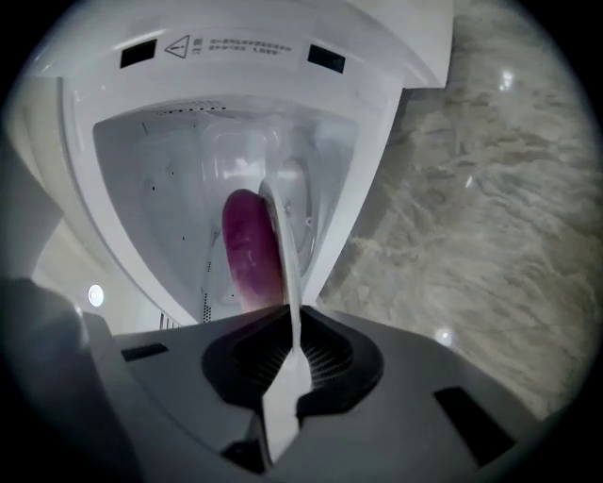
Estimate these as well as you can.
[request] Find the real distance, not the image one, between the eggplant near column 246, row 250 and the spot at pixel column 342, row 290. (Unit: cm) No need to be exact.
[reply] Roughly 15 cm in a straight line.
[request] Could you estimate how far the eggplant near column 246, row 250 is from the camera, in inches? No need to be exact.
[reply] It's 5 in away.
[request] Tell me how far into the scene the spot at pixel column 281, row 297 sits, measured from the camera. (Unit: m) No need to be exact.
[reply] Roughly 0.12 m.
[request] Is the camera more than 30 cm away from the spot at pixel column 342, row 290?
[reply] no
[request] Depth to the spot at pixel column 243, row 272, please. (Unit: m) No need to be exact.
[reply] The depth is 0.12 m.
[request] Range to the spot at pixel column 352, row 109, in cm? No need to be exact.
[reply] Roughly 7 cm.
